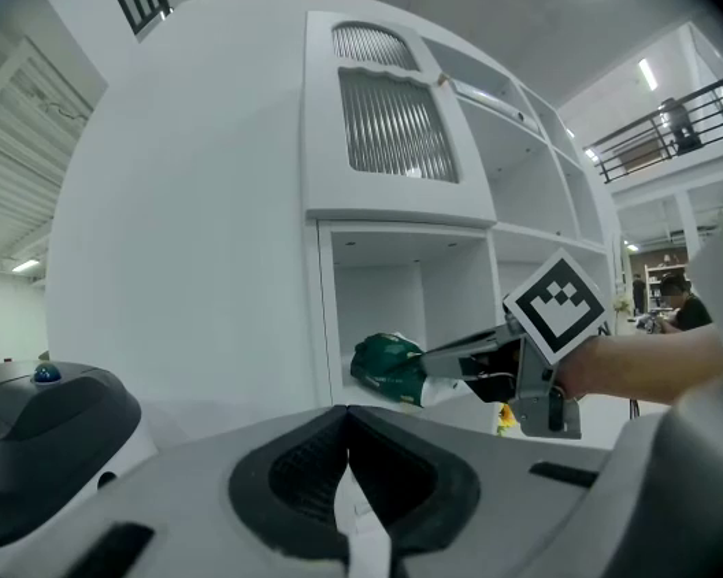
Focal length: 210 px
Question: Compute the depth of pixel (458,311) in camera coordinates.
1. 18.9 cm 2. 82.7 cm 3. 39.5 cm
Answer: 3

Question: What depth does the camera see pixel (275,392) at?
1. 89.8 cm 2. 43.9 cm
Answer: 2

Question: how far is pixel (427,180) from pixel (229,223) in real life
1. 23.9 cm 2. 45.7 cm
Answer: 2

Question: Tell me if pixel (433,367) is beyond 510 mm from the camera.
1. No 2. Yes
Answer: 1

